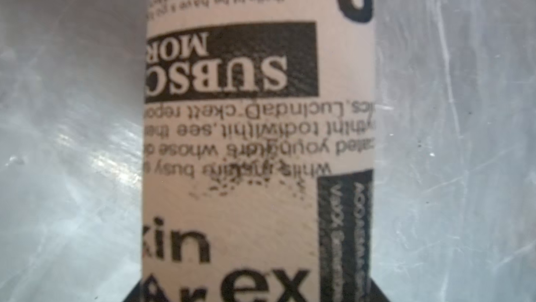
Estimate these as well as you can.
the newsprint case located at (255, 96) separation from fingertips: 2.7 in
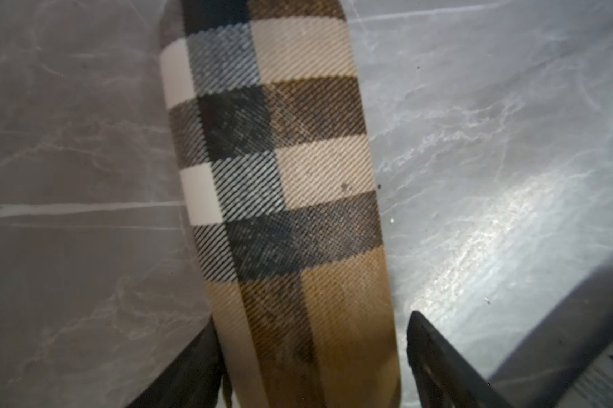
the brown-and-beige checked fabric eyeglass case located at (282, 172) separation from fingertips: 2.5 in
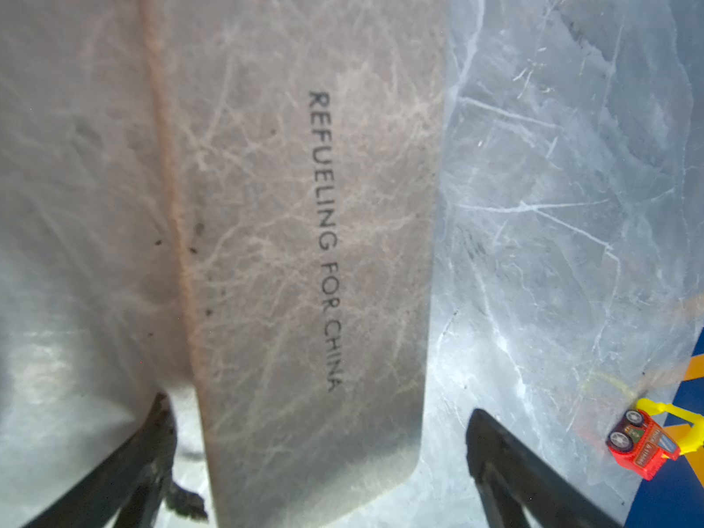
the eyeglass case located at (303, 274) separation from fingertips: 2.1 in
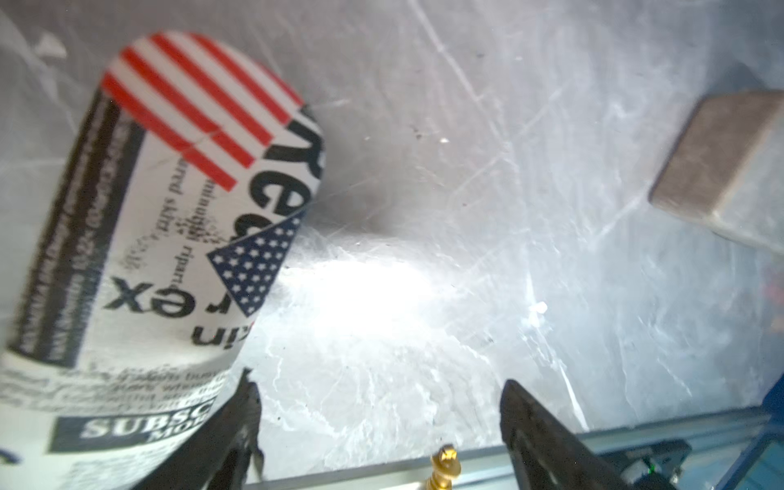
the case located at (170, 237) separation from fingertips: 3.3 in
